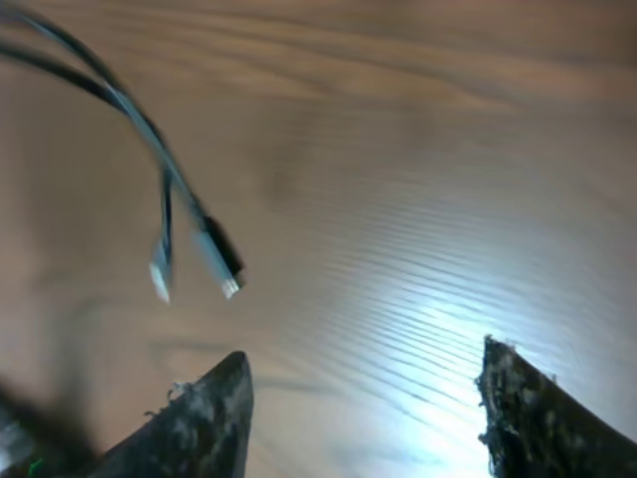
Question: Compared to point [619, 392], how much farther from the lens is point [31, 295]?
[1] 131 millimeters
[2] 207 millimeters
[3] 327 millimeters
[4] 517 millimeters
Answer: 3

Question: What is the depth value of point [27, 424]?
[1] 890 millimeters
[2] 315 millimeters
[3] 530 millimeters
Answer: 3

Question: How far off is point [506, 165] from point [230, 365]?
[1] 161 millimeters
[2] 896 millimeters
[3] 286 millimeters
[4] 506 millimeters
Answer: 1

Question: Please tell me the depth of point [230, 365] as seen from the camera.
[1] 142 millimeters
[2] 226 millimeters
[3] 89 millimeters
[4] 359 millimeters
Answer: 3

